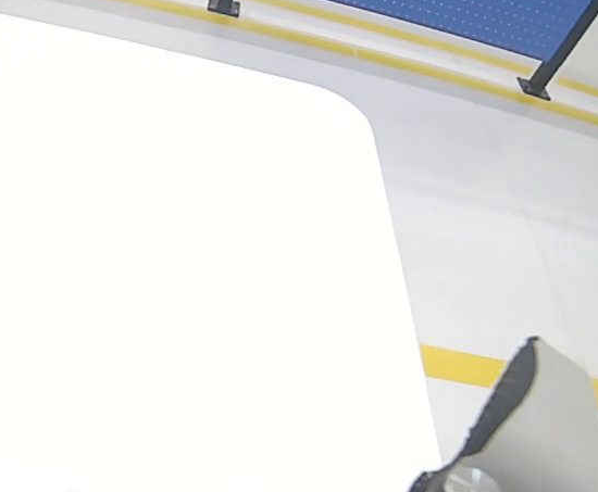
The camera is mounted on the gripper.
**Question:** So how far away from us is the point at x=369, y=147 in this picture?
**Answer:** The point at x=369, y=147 sits about 44.1 centimetres away.

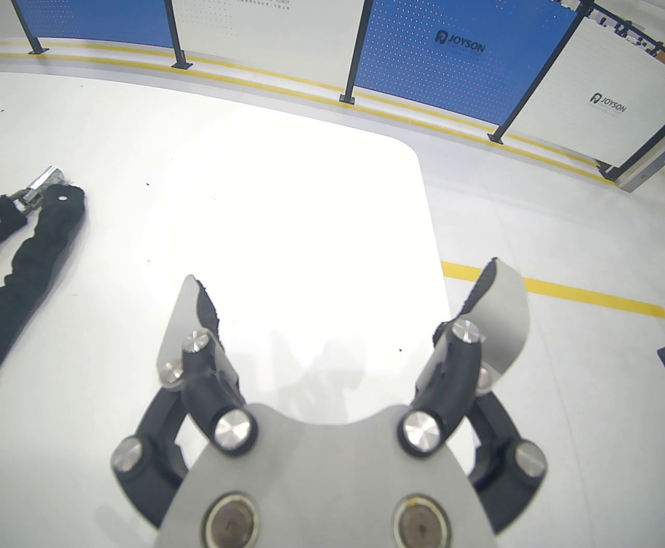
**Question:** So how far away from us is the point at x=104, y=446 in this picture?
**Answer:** The point at x=104, y=446 sits about 14.9 centimetres away.

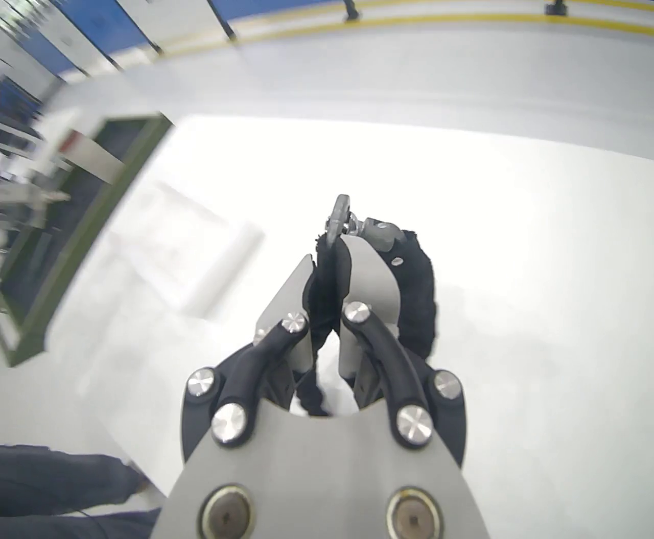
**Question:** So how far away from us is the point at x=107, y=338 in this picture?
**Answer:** The point at x=107, y=338 sits about 39.4 centimetres away.

